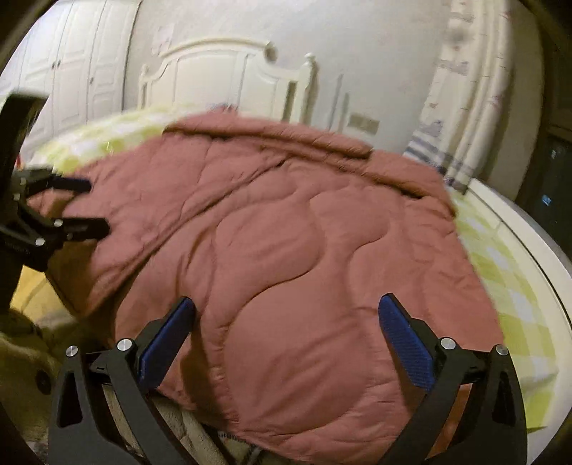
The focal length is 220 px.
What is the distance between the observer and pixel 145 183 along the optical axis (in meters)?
0.179

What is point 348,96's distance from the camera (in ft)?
3.560

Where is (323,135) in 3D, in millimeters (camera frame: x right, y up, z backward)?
(60, 170, -342)

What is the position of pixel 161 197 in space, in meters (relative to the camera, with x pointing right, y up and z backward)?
(-0.108, 0.033, -0.166)

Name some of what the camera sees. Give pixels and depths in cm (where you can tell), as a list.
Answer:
- curtain [460, 89]
- garment [304, 250]: 15.1 cm

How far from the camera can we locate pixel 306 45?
980mm

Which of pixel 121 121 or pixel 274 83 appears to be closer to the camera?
pixel 121 121

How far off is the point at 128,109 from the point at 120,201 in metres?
2.456

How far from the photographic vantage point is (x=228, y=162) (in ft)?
0.782

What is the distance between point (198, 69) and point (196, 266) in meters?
1.756

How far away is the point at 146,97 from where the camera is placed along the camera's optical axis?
143.4 cm

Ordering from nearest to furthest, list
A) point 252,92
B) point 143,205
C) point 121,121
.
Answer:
point 143,205
point 121,121
point 252,92

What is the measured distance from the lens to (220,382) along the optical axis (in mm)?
87

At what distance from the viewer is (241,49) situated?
1051 millimetres

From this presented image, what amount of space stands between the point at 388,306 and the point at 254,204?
0.134 meters

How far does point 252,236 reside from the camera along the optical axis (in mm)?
152

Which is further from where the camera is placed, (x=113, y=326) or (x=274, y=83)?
(x=274, y=83)
